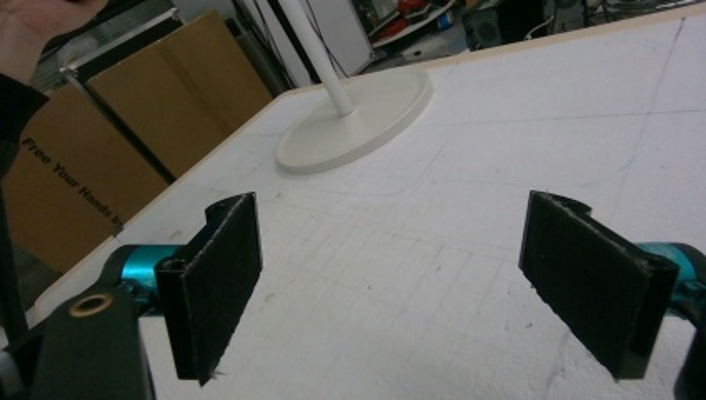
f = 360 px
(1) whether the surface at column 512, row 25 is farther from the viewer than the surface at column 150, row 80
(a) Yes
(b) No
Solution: (b) No
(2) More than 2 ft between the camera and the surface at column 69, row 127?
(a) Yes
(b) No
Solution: (a) Yes
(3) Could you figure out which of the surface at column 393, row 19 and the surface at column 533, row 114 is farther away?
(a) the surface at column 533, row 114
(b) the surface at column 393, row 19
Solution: (b) the surface at column 393, row 19
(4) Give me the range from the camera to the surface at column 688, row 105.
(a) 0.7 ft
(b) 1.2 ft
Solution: (a) 0.7 ft
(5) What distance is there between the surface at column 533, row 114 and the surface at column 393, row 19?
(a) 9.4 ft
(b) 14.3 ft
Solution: (a) 9.4 ft
